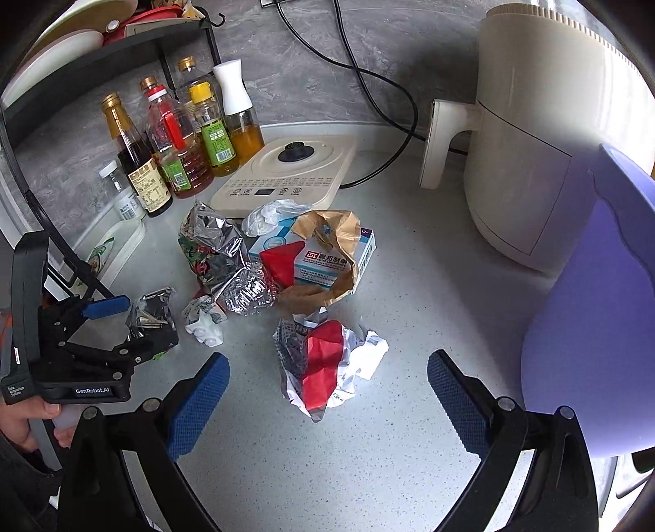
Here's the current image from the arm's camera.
the camera and the spot at pixel (165, 383) less than 0.09 meters apart? (yes/no)
No.
Guess how far the red-and-white wrapper at (327, 368) is from the lens. Use meters. Roughly is fine.
0.12
What is the Euclidean distance between the red-and-white wrapper at (327, 368) and the spot at pixel (237, 329) (meters)? Roughly is fine.
0.12
what is the distance from camera to the spot at pixel (189, 199) minus the distance to the spot at pixel (237, 329)
Use meters. Roughly is fine.
0.17
In this picture, how far from the camera is the spot at pixel (208, 454) (meters)? Roughly is fine.
0.14
what is distance of the spot at pixel (461, 380) to the camera
Use meters. Roughly is fine.
0.08
Estimate, in the real 3D scene, the distance from the spot at pixel (461, 380) to the spot at pixel (264, 476). Use meters. Roughly is fine.
0.15
